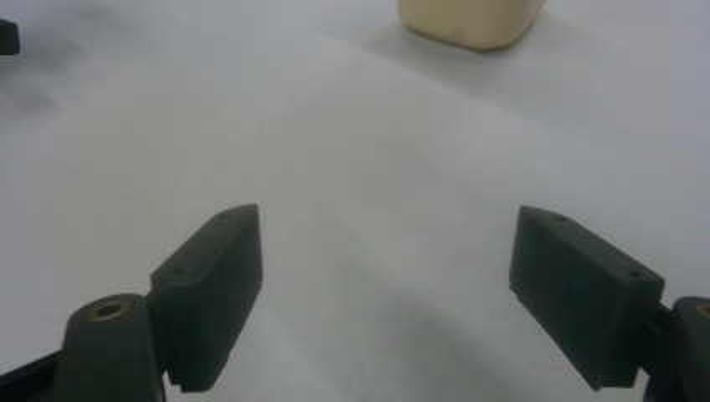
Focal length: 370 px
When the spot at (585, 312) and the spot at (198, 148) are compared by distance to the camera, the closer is the spot at (585, 312).
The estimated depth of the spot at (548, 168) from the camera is 0.178 m.
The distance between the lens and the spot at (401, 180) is 0.180 m.
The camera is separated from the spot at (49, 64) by 0.267 m.
